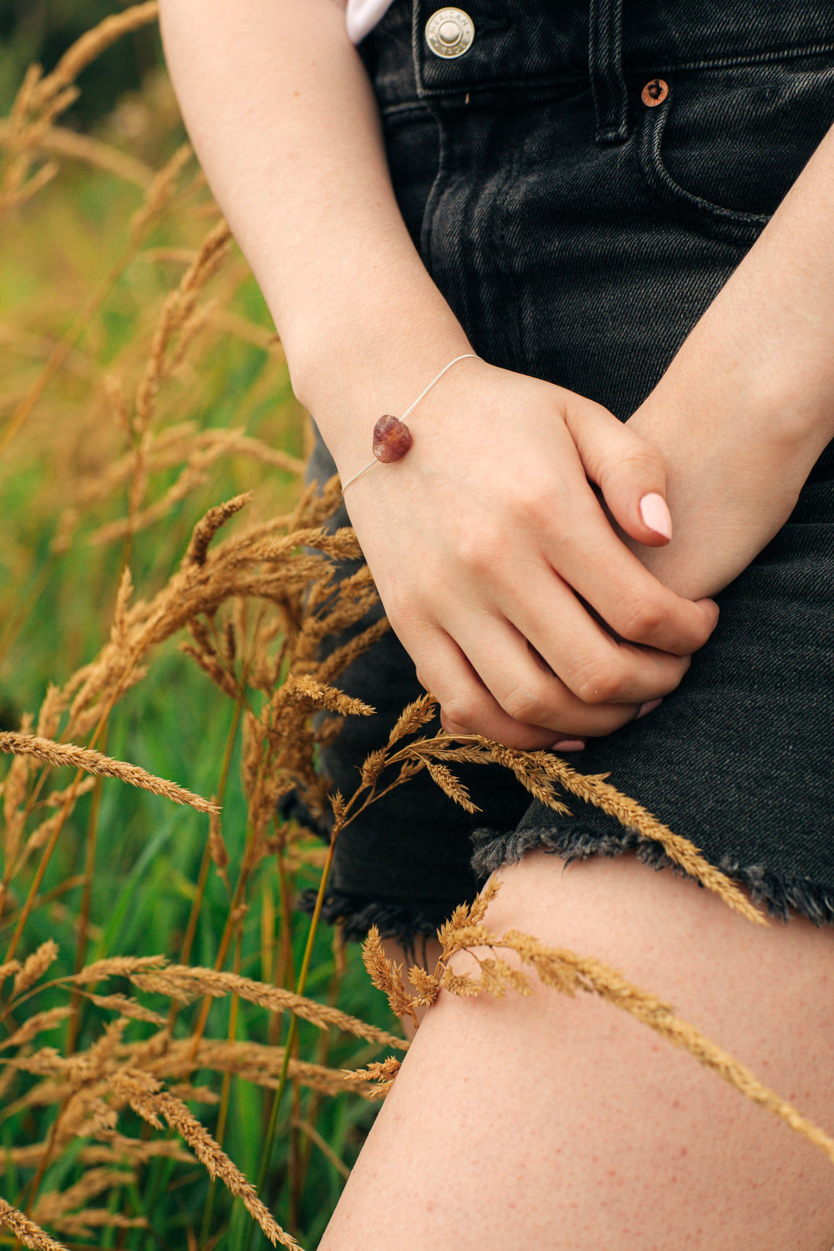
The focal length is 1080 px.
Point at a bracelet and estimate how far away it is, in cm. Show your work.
Position in the image: (398, 429)
Edges: (343, 494), (464, 352)
Size in the image = √((464 - 343)² + (494 - 352)²) = 187 px
Real size ≈ 6.0 cm
Distance from the camera = focal length × real size / size in the image = 1080 × 6.0 / 187 = 34.7 cm
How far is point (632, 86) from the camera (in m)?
0.35
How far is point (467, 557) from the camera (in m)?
0.32
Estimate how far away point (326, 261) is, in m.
0.38
